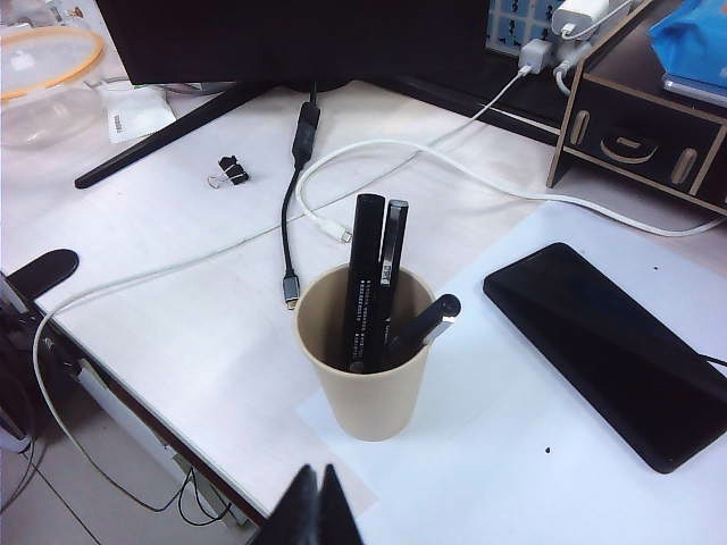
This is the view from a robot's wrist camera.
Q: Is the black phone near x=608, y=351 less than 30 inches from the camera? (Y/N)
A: Y.
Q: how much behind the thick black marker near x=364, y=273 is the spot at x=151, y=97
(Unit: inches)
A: 12.6 inches.
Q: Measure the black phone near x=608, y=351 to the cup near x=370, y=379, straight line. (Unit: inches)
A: 7.2 inches.
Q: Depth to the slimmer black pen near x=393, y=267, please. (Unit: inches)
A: 10.9 inches.
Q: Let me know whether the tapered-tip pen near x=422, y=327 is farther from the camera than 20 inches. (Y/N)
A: N.
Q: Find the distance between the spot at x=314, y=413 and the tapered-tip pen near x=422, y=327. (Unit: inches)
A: 5.1 inches.
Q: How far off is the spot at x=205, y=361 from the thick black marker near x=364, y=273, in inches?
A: 6.1 inches.
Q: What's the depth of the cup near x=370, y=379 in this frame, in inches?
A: 9.6 inches.
